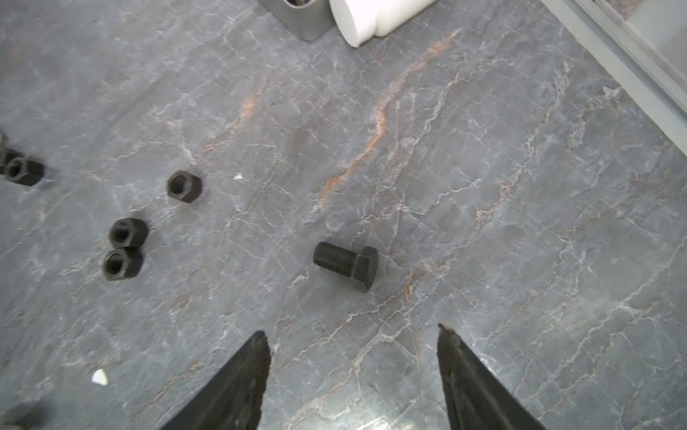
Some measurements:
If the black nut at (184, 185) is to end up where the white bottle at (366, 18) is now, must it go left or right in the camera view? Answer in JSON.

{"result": "right"}

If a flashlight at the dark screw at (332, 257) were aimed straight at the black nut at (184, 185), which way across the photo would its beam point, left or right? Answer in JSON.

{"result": "left"}

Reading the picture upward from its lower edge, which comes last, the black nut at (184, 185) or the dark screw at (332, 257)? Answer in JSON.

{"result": "the black nut"}

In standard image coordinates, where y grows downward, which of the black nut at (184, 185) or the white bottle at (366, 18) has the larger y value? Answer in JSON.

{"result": "the black nut"}

